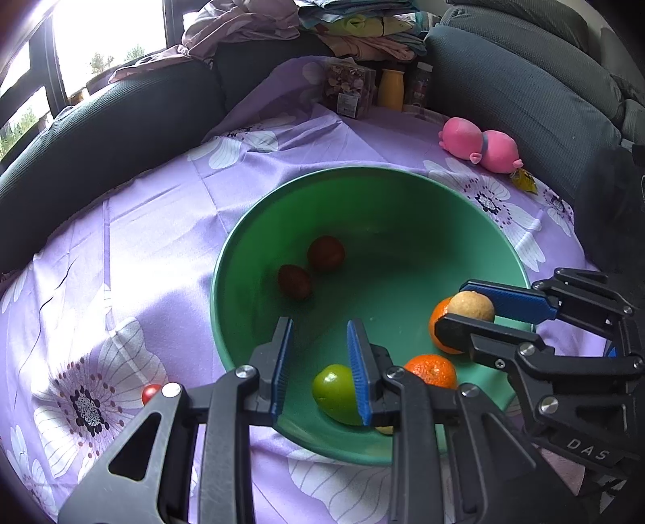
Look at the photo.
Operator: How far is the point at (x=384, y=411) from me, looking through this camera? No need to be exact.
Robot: 65 millimetres, roughly.
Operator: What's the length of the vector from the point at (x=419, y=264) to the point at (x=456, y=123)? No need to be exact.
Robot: About 346 millimetres apart.
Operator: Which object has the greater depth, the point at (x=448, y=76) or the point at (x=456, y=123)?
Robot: It would be the point at (x=448, y=76).
